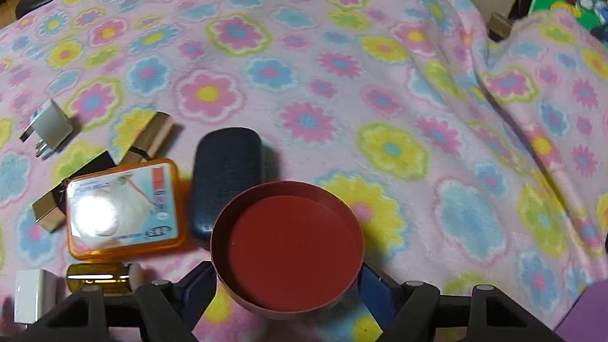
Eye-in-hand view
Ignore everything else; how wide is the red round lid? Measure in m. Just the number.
0.066
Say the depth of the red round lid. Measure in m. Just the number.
0.142
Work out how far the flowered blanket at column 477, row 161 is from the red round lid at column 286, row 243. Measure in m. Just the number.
0.196
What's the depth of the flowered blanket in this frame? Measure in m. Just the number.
0.243
